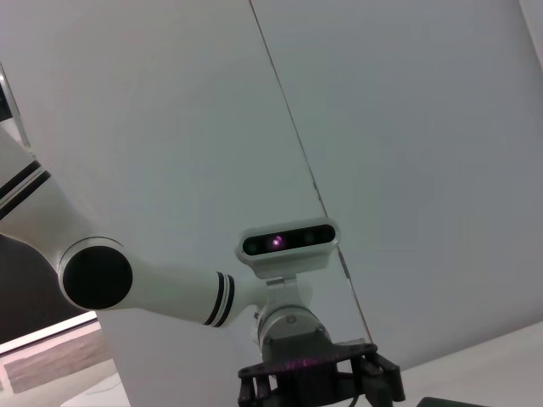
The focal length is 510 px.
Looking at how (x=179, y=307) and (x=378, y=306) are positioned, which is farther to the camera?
(x=378, y=306)

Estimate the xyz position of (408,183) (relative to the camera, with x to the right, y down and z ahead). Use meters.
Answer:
(0.209, -0.034, 0.820)

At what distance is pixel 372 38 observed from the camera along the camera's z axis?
805mm

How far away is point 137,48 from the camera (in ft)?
2.641

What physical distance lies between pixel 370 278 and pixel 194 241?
0.290 m

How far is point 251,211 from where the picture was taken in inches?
32.43

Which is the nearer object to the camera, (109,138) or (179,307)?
(179,307)

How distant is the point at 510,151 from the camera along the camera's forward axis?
2.677 ft

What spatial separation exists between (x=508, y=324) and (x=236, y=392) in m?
0.453

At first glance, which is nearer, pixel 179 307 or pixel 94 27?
pixel 179 307

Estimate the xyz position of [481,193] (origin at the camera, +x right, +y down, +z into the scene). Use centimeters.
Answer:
(32.4, -1.8, 82.0)

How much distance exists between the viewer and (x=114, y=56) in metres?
0.806

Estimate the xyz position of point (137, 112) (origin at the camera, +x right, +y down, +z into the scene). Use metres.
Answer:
(-0.219, -0.146, 0.812)

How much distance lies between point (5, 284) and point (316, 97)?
418.3 centimetres

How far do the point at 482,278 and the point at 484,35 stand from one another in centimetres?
38.2

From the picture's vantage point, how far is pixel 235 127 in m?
0.813

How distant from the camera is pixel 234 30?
2.630ft

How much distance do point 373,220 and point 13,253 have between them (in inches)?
161.32

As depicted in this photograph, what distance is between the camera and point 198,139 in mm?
814

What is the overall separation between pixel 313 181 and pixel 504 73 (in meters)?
0.340

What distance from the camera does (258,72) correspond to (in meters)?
0.806
